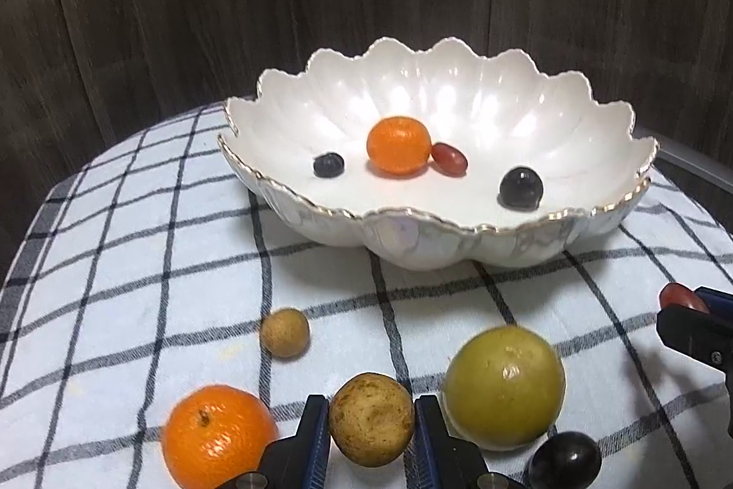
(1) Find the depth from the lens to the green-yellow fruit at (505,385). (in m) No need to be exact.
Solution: 0.13 m
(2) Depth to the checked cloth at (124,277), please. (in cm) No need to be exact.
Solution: 23 cm
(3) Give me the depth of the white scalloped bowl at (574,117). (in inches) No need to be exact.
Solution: 11 in
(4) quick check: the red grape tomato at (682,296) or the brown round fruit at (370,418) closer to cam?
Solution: The brown round fruit
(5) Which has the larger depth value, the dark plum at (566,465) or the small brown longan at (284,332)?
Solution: The small brown longan
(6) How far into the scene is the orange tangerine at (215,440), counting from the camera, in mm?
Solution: 128 mm
